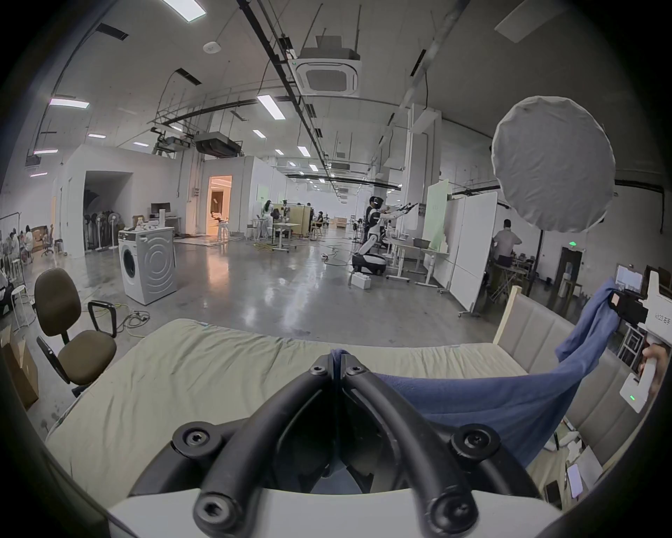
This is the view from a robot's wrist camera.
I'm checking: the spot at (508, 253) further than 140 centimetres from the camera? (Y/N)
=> Y
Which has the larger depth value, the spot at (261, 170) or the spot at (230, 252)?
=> The spot at (261, 170)
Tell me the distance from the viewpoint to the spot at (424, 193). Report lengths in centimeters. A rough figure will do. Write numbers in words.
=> Five hundred eighteen centimetres
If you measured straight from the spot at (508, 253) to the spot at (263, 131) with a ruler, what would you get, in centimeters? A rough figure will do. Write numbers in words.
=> Eight hundred twelve centimetres
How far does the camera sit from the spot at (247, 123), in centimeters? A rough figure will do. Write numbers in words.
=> Five hundred thirty-seven centimetres
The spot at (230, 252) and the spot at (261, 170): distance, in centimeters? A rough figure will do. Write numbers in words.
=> Three hundred fifty-six centimetres
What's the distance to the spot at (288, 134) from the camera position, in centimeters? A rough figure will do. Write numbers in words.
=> Five hundred ninety-four centimetres
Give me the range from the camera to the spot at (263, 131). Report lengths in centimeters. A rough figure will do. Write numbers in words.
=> Five hundred seventy-nine centimetres
